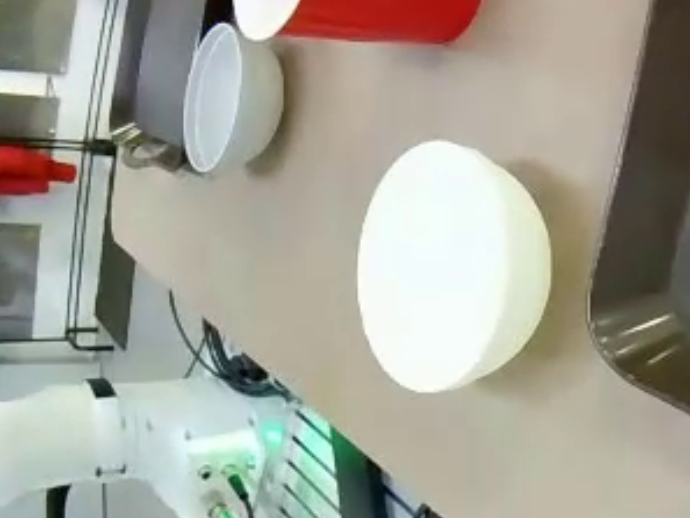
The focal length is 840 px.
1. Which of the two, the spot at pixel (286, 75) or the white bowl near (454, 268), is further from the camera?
spot at pixel (286, 75)
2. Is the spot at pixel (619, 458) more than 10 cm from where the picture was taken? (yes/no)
Yes
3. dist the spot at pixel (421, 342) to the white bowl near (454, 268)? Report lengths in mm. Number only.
39
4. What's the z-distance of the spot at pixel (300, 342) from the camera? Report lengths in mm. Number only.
590
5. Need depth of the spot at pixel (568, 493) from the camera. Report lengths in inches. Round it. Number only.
14
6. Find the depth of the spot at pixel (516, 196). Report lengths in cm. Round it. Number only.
35
